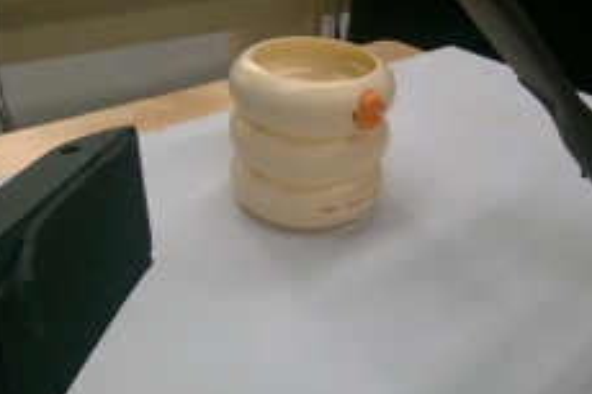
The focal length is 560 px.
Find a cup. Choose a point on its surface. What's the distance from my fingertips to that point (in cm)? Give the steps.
Where the fingertips would meet: pixel (412, 146), depth ≈ 11.2 cm
Cup: pixel (312, 150), depth ≈ 32.4 cm
Ahead = object depth - fingertip depth = 32.4 - 11.2 = 21.2 cm
Right of the fingertips ≈ -3.9 cm
Down from the fingertips ≈ 0.6 cm
Distance = √(ahead² + right² + down²) = √(21.2² + (-3.9)² + 0.6²) = 21.6 cm
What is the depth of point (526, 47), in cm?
19.7
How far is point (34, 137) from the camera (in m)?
0.462
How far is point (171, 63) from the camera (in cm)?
233.0
